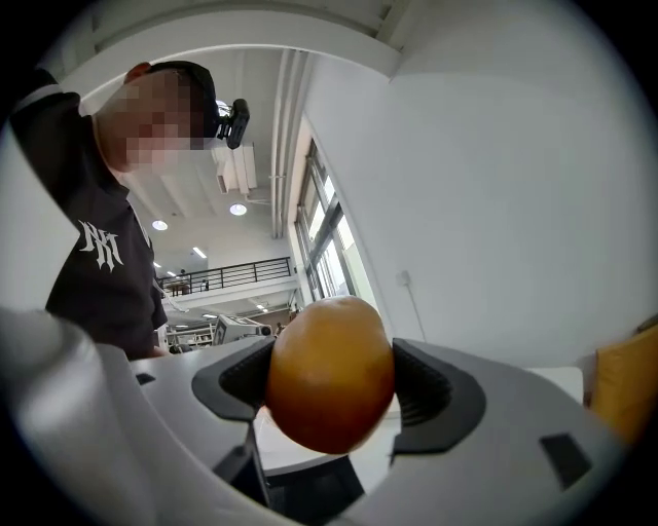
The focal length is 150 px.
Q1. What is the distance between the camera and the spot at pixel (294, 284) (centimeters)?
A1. 575.5

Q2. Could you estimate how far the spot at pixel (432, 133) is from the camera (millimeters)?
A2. 632

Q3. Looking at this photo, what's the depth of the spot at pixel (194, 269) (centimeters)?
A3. 522.9

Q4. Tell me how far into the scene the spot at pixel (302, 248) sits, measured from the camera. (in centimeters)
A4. 526.9

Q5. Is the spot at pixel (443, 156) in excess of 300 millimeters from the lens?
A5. yes

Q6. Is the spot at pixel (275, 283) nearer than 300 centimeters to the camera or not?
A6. no

